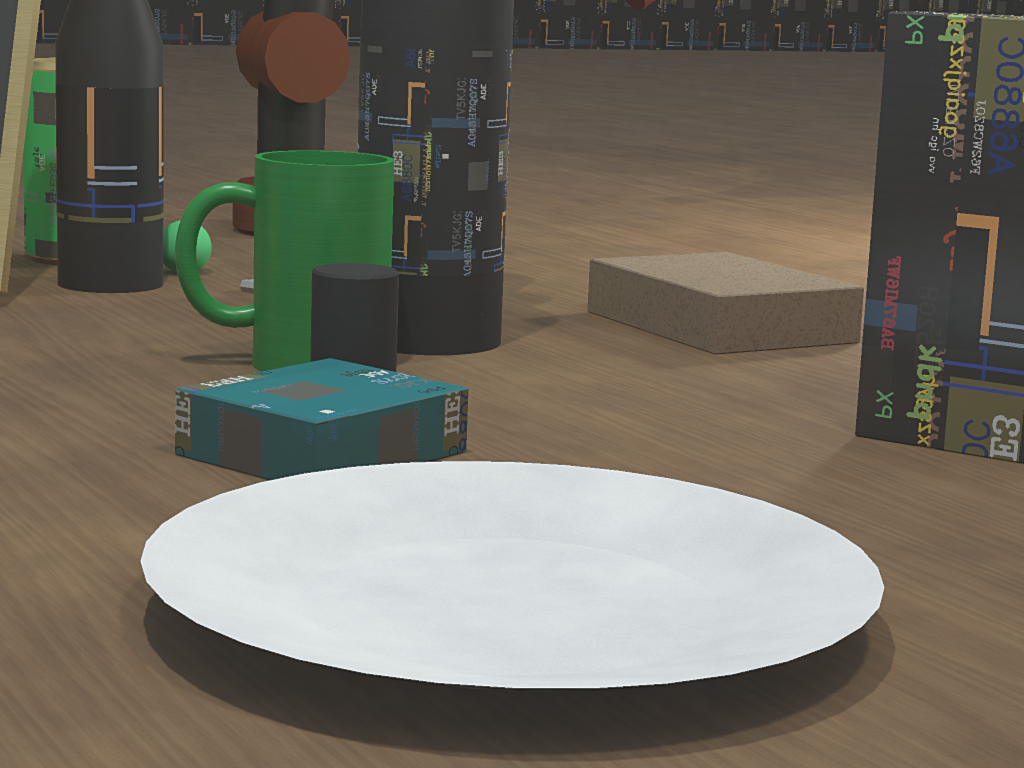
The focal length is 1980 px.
Please identify which of the plate located at (512, 575) and the mug located at (293, 240) is nearest the camera.
a. the mug
b. the plate
Answer: b
Please identify which of the point at (157, 202) and the point at (569, 364) is nearest the camera.
a. the point at (157, 202)
b. the point at (569, 364)
Answer: b
Please identify which of the point at (226, 7) and the point at (78, 290) is nearest the camera.
a. the point at (78, 290)
b. the point at (226, 7)
Answer: a
Please identify which of the box located at (725, 302) and the point at (929, 273) is nearest the camera.
a. the point at (929, 273)
b. the box located at (725, 302)
Answer: a
Please identify which of the point at (201, 523) and the point at (863, 235) is nearest the camera.
a. the point at (201, 523)
b. the point at (863, 235)
Answer: a
Tell me how far it is between the point at (569, 364) and the mug located at (293, 240).
a. 6 in
b. 1 in
c. 2 in
d. 3 in
Answer: a
What's the length of the vector from the box located at (725, 302) to the plate located at (512, 575)?
a. 16 in
b. 62 in
c. 32 in
Answer: a
Not the pixel distance, the real one: how far is the point at (78, 290) from the point at (226, 7)?
a. 106 in
b. 60 in
Answer: a
